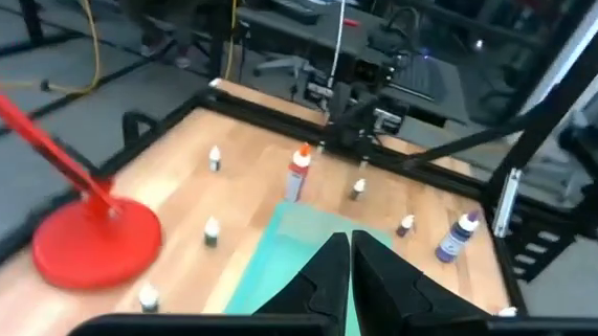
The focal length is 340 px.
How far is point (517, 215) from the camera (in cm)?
81.0
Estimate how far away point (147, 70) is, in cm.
264.3
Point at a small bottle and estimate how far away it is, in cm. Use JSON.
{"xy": [462, 229], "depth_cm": 57.9}
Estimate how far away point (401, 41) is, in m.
0.629
